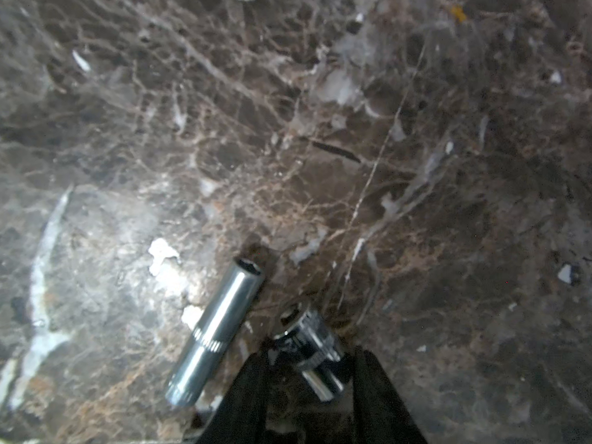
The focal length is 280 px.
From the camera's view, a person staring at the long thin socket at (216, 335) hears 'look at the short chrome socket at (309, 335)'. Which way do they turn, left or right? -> right
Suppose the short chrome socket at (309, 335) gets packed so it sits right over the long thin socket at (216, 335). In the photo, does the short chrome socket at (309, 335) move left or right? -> left
